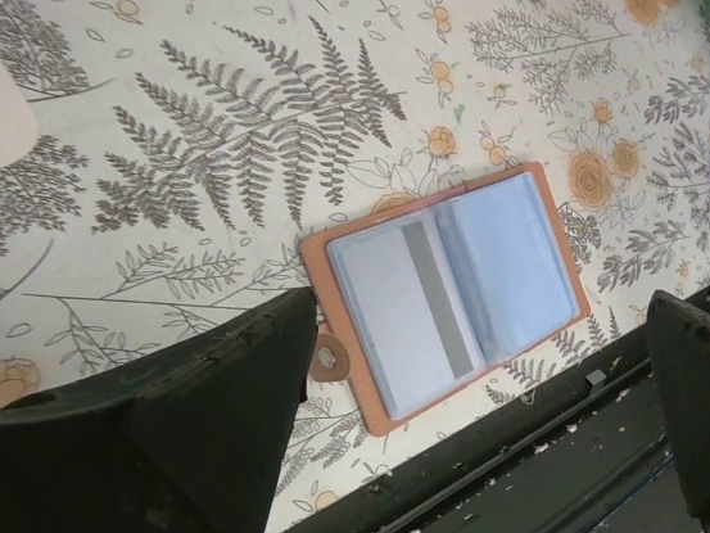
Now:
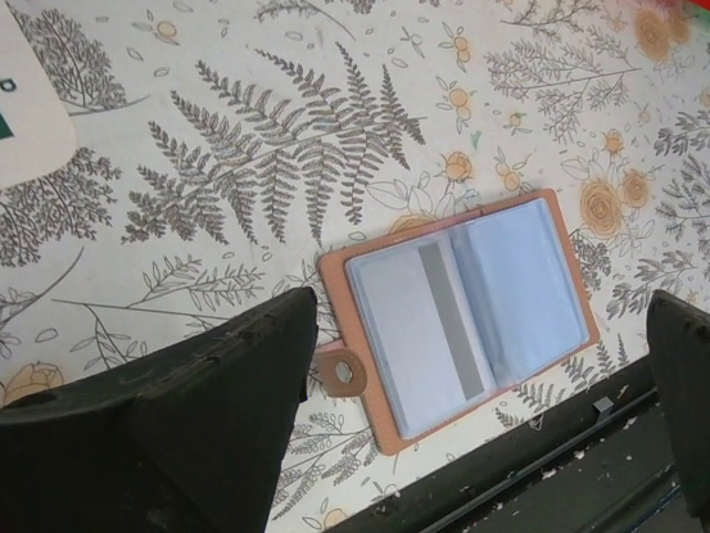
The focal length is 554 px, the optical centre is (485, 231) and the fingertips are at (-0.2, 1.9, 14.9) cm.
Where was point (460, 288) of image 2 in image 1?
[446, 267]
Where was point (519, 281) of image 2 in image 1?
[507, 258]
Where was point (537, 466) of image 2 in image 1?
[529, 441]
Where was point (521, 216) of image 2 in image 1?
[508, 191]
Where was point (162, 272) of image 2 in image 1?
[137, 262]
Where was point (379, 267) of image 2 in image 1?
[362, 249]
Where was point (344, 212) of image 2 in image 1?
[324, 193]
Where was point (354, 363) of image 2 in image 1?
[336, 348]
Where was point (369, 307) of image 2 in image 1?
[352, 289]
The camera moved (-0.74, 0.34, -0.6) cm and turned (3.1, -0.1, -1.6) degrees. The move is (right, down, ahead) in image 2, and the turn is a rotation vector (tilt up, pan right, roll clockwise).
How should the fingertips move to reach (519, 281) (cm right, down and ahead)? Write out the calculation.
In image 1: (507, 258)
Lens distortion: small
With the camera's turn undone = (507, 258) rotated by (-3.1, 0.1, 1.6) degrees = (507, 289)
Parallax in x = 507 − 519 = -12 px
Pixels from centre = 507 − 485 = 22 px
Depth = (focal length × move right − pixels from centre × move ahead) / parallax = (554 × (-0.74) − 22 × (-0.6)) / (-12) = (-409.96 − (-13.2)) / (-12) = -396.76 / (-12) = 33.1 cm
Right of the camera = (x − centre x) × depth / focal length = (519 − 485) × 33.1 / 554 = 2.0 cm
Down from the camera = (y − centre y) × depth / focal length = (281 − 231) × 33.1 / 554 = 3.0 cm
From the fingertips = (right, down, depth) − fingertips = (2.0, 3.0, 33.1) − (-0.2, 1.9, 14.9) = (2.2, 1.1, 18.2) cm
Would closing now pinch that exact spot? no
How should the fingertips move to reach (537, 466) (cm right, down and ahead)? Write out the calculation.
In image 1: (529, 441)
Lens distortion: small
With the camera's turn undone = (529, 441) rotated by (-3.1, 0.1, 1.6) degrees = (525, 477)
Parallax in x = 525 − 537 = -12 px
Pixels from centre = 525 − 485 = 40 px
Depth = (focal length × move right − pixels from centre × move ahead) / parallax = (554 × (-0.74) − 40 × (-0.6)) / (-12) = (-409.96 − (-24)) / (-12) = -385.96 / (-12) = 32.2 cm
Right of the camera = (x − centre x) × depth / focal length = (537 − 485) × 32.2 / 554 = 3.0 cm
Down from the camera = (y − centre y) × depth / focal length = (466 − 231) × 32.2 / 554 = 13.7 cm
From the fingertips = (right, down, depth) − fingertips = (3.0, 13.7, 32.2) − (-0.2, 1.9, 14.9) = (3.2, 11.8, 17.3) cm
Would closing now pinch that exact spot? no
